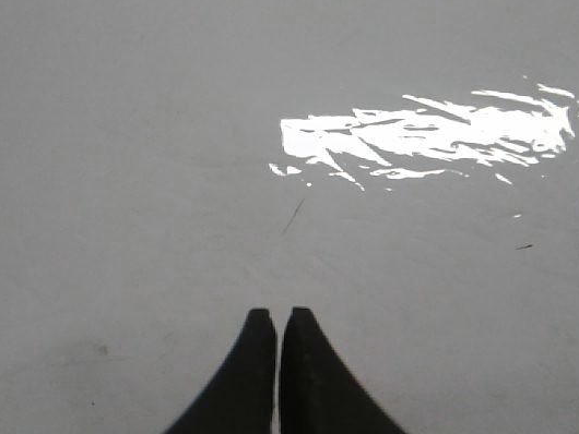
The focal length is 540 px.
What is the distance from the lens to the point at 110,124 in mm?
226

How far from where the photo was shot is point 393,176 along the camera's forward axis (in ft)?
0.74

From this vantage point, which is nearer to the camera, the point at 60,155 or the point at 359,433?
the point at 359,433

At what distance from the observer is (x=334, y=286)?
0.680ft

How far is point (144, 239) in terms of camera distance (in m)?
0.21

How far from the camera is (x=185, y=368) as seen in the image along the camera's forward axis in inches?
7.61

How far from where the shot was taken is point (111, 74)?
0.23m

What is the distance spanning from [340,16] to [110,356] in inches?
7.03

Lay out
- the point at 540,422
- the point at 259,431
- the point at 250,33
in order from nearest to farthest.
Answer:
the point at 259,431 → the point at 540,422 → the point at 250,33

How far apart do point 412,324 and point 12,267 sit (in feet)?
0.49

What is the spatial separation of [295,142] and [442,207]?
6.7 centimetres

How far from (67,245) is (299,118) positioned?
10.8 cm

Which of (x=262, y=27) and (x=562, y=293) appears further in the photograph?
(x=262, y=27)

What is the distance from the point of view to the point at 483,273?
0.21 metres

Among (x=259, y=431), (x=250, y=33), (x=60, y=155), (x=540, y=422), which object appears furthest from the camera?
(x=250, y=33)

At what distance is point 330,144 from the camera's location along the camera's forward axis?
229mm

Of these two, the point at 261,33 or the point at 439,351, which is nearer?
the point at 439,351

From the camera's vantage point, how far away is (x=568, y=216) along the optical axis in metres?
0.22

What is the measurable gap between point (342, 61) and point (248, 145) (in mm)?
61

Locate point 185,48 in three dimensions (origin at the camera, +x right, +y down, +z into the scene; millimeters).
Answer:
(-47, -77, 241)

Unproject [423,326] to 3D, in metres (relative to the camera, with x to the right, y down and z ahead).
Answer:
(0.050, 0.041, 0.204)

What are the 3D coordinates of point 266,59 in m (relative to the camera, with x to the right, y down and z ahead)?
(-0.011, -0.072, 0.242)

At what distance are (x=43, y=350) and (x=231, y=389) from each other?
137 millimetres
